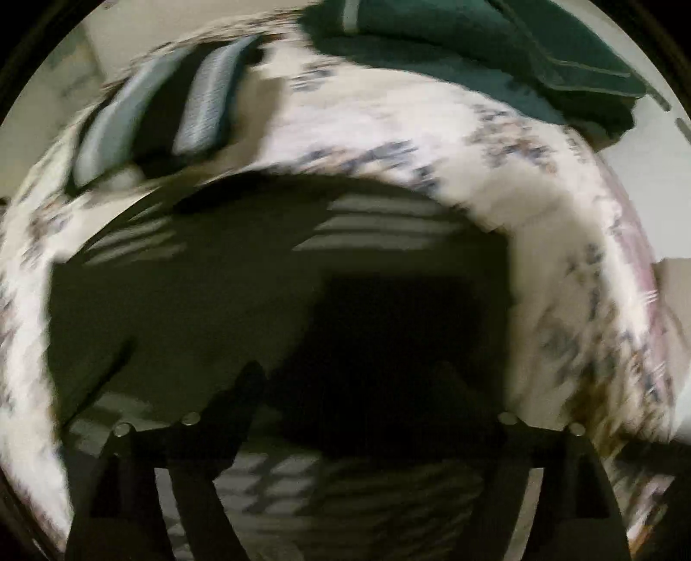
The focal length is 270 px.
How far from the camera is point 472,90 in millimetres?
288

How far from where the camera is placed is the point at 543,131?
0.296m

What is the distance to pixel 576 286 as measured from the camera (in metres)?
0.184

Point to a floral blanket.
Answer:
(432, 129)

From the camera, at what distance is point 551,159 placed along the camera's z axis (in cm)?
26.3

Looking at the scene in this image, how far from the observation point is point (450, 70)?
0.896 feet

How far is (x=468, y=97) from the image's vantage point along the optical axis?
29.0 centimetres

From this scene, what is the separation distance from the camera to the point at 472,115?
0.891 ft
